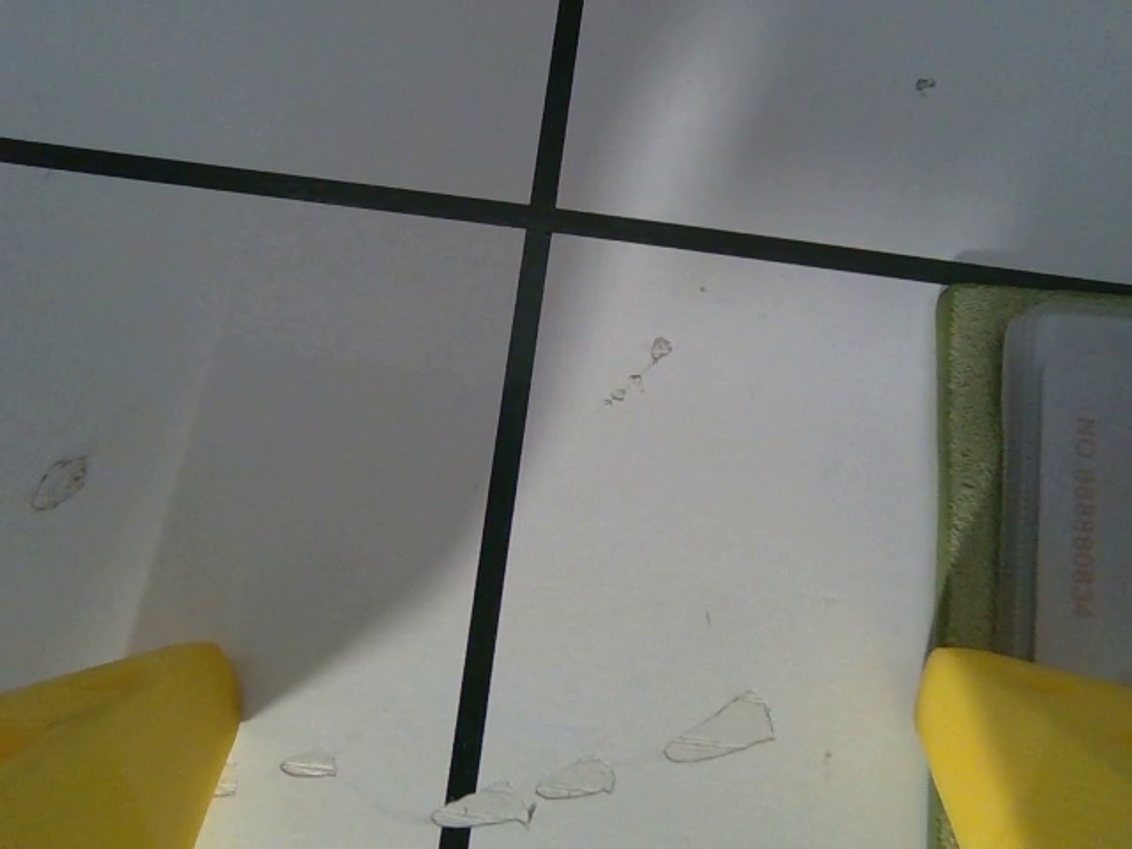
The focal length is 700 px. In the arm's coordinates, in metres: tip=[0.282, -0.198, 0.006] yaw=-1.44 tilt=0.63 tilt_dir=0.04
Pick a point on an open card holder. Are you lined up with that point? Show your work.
Open card holder: at (964, 460)
Spot straight below the gripper: (571, 679)
Error right in the image ≈ 0.057 m
Error up in the image ≈ 0.030 m
Image right, in the arm's axes = (cos(yaw), sin(yaw)) = (cos(-1.44), sin(-1.44)) = (0.130, -0.991)
Image up, in the arm's axes = (-sin(yaw), cos(yaw)) = (0.991, 0.130)
Move = error right × image right + error up × image up = 0.057 × (0.130, -0.991) + 0.030 × (0.991, 0.130) = (0.037, -0.053) m
Target = tip + move = (0.282, -0.198) + (0.037, -0.053) = (0.319, -0.251) m
Length of the move = √(0.037² + (-0.053)²) = 0.065 m
Lined up (within 0.02 m)? 0.065 ≥ 0.02, so no
